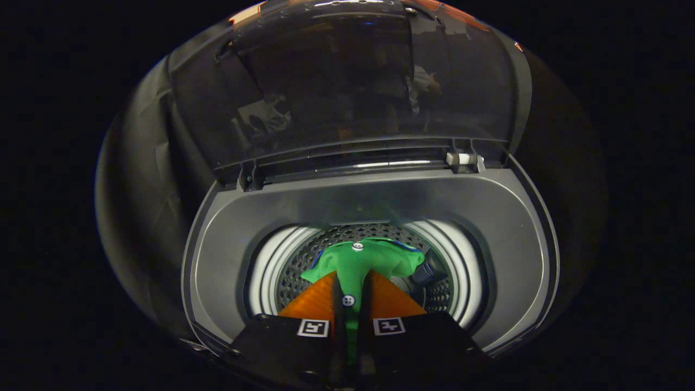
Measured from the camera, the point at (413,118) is 13 centimeters away.
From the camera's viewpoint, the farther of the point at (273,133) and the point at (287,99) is the point at (273,133).
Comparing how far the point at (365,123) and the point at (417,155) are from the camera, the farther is the point at (417,155).
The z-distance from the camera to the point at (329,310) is 8 centimeters.
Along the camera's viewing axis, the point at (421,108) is 12 centimeters out.
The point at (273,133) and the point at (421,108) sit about 14 centimeters from each other.
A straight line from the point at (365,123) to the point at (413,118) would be 4 centimeters long.
